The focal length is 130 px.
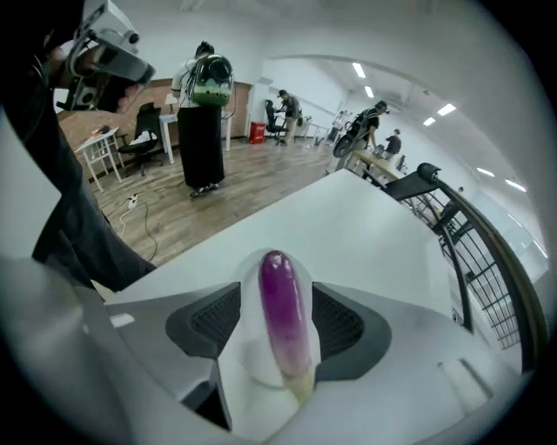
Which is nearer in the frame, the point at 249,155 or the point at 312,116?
the point at 249,155

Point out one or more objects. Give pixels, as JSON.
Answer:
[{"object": "eggplant", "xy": [282, 295]}, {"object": "plate", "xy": [238, 369]}]

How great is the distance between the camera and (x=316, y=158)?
3232 millimetres

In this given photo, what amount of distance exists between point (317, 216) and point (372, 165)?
1.395m

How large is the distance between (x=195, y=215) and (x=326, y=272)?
1379 mm

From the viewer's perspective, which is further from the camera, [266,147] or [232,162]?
[266,147]

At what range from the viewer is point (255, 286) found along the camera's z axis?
0.588 ft

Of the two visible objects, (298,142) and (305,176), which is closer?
(305,176)

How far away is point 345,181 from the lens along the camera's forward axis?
20.25 inches

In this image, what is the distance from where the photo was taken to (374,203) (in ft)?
1.464

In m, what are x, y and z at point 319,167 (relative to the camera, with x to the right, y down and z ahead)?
(0.938, -1.244, 2.822)

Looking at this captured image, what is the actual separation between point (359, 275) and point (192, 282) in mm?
292

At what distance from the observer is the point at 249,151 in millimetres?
2621

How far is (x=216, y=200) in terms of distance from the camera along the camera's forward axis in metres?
1.422

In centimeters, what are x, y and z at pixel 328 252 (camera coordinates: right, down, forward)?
(10.0, 6.3, 25.2)

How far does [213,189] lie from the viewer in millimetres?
1537

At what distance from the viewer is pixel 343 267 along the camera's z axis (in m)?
0.235

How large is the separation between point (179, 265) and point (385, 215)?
1.972 ft
